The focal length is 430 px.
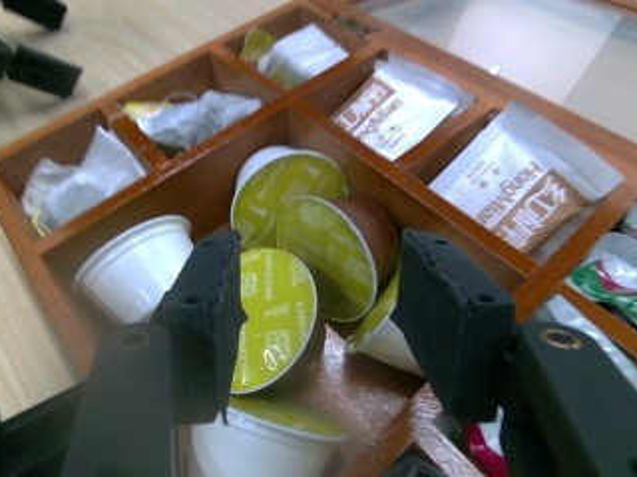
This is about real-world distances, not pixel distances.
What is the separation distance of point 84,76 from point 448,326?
31.9 centimetres

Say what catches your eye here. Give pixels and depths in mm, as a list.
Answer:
- box wall (12, 199): 178 mm
- green-lidded capsule (273, 318): 145 mm
- white capsule (136, 263): 154 mm

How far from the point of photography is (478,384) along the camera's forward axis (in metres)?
0.08

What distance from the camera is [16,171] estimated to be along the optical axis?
18.8 cm

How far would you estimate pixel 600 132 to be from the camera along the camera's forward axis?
0.606 feet

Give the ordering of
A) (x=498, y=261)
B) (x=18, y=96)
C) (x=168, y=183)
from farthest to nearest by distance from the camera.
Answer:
(x=18, y=96) > (x=168, y=183) > (x=498, y=261)

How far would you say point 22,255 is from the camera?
0.15 meters

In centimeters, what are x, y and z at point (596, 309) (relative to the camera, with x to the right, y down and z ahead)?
(8.4, 2.1, 13.7)

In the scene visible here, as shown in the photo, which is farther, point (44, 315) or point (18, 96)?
point (18, 96)

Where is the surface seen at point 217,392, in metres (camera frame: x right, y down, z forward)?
(-0.018, 0.027, 0.075)

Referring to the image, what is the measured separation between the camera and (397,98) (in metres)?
0.21

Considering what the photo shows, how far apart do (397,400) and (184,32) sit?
0.992 feet

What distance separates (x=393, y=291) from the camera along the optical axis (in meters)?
0.15

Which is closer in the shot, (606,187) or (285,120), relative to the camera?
(606,187)

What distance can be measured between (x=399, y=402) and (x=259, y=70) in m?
0.17

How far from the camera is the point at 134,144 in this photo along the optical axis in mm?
183

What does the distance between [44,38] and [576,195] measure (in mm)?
379

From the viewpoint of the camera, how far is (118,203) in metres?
0.17
